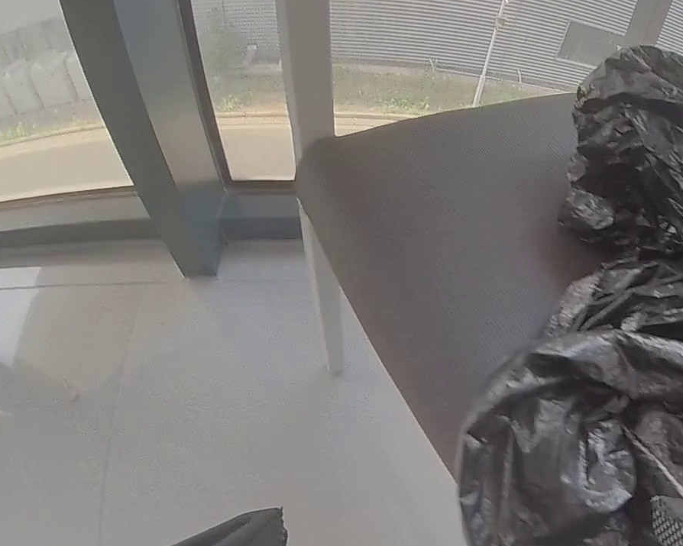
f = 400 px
* **distance camera to the spot at pixel (334, 526):** 479mm
* **distance camera to the spot at pixel (266, 483):** 521mm
* **distance camera to the spot at pixel (237, 28):** 527mm
* **distance camera to the spot at pixel (131, 223):** 737mm
* **distance camera to the spot at pixel (546, 236):** 192mm
* **distance camera to the spot at pixel (235, 255):** 756mm
* **the spot at pixel (142, 389) range from camera:** 609mm
